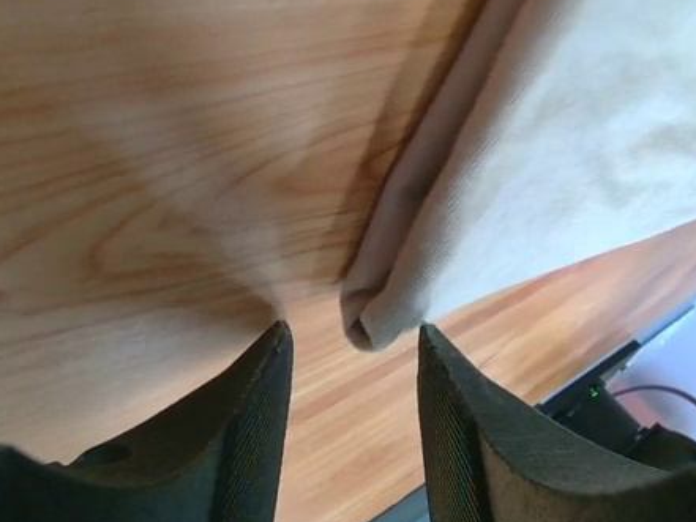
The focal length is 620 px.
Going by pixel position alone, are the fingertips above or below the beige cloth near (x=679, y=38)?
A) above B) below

B

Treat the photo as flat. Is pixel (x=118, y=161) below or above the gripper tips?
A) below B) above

B

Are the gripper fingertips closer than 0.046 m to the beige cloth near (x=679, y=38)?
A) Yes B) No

B

